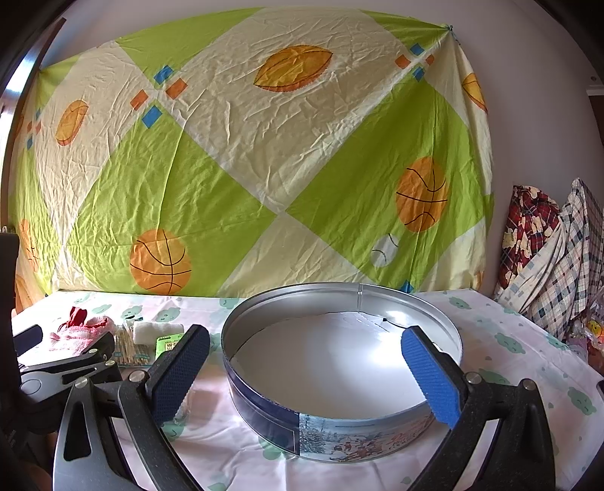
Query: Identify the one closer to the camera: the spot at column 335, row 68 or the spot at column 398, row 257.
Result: spot at column 335, row 68
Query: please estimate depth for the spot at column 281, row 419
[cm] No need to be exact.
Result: 13
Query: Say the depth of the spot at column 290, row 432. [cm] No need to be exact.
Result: 13
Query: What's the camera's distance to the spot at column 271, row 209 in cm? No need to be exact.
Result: 40
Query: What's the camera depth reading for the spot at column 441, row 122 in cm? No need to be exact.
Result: 38
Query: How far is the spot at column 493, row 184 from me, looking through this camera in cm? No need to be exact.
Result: 40
